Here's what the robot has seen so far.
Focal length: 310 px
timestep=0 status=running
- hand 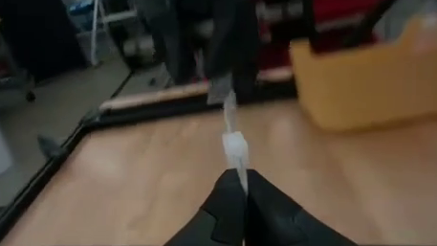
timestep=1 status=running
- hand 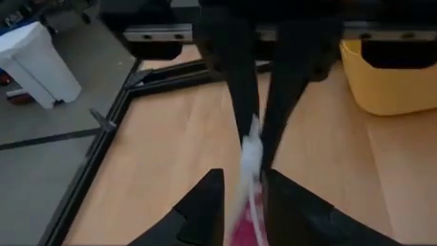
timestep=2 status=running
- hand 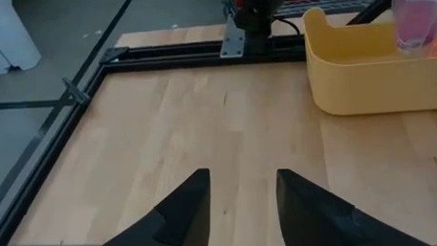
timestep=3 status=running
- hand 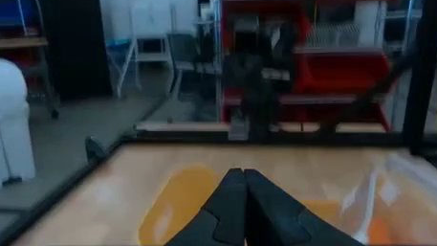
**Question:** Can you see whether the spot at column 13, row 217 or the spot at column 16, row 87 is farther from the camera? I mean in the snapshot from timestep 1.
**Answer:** the spot at column 16, row 87

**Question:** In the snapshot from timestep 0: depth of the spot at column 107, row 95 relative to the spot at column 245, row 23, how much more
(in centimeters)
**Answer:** approximately 310.2 cm

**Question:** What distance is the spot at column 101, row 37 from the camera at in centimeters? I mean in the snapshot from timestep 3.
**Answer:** approximately 454.5 cm

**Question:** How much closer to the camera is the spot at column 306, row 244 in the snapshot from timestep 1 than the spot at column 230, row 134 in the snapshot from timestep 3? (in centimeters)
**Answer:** 77.1 cm

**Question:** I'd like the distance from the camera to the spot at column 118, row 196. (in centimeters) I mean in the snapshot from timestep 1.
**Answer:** approximately 52.3 cm

